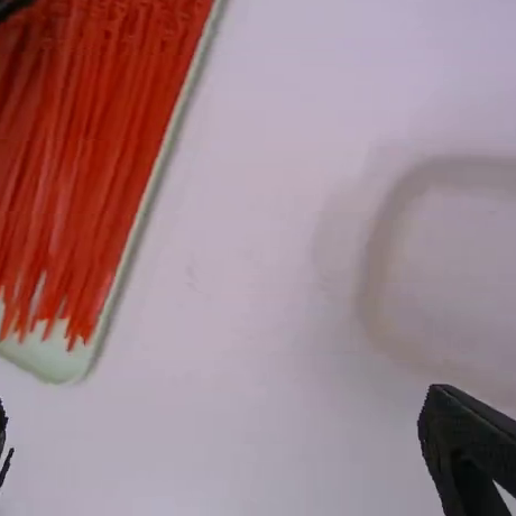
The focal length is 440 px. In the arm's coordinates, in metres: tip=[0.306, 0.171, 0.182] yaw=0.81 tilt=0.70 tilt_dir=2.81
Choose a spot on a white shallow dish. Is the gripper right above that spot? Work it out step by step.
White shallow dish: at (479, 269)
Where the gripper would land: (323, 354)
Offset right in the image ~ 0.097 m
Offset up in the image ~ 0.052 m
Image right, in the arm's axes = (cos(yaw), sin(yaw)) = (cos(0.81), sin(0.81)) = (0.689, 0.724)
Image up, in the arm's axes = (-sin(yaw), cos(yaw)) = (-0.724, 0.689)
Move = offset right * image right + offset up * image up = 0.097 * (0.689, 0.724) + 0.052 * (-0.724, 0.689) = (0.029, 0.106) m
Goal = tip + move = (0.306, 0.171) + (0.029, 0.106) = (0.335, 0.277) m
Distance to move = sqrt(0.029**2 + 0.106**2) = 0.110 m
Lined up (within 0.02 m)? 0.110 >= 0.02, so no
